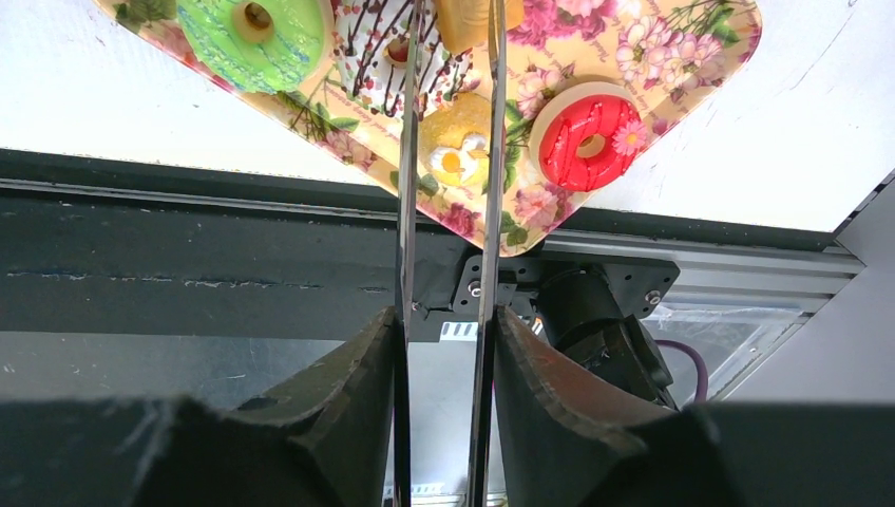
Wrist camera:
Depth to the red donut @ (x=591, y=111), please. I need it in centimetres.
25.4 centimetres

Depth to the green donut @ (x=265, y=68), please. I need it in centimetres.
21.4 centimetres

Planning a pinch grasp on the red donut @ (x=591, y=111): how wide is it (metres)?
0.062 metres

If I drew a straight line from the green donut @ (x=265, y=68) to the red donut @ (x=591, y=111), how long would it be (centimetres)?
17.1 centimetres

